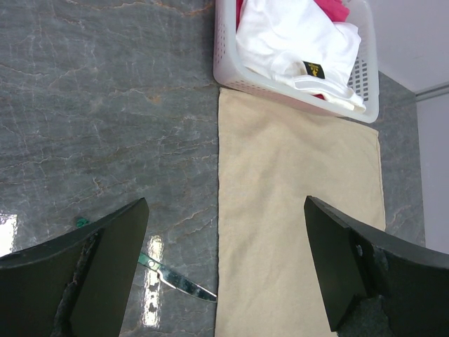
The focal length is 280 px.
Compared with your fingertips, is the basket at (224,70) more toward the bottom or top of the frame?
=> top
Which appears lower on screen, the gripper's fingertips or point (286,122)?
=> the gripper's fingertips
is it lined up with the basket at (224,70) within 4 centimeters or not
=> no
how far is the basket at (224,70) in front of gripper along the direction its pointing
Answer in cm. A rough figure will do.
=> 28 centimeters
